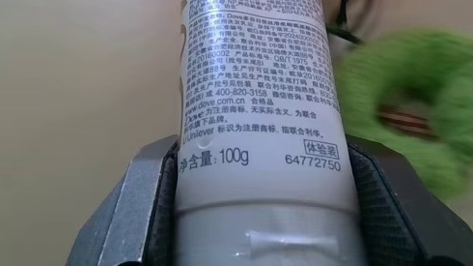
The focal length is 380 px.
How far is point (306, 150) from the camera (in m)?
0.076
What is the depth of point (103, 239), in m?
0.062
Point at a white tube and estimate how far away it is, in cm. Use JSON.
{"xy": [268, 228], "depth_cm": 6.7}
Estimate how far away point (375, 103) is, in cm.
12.8
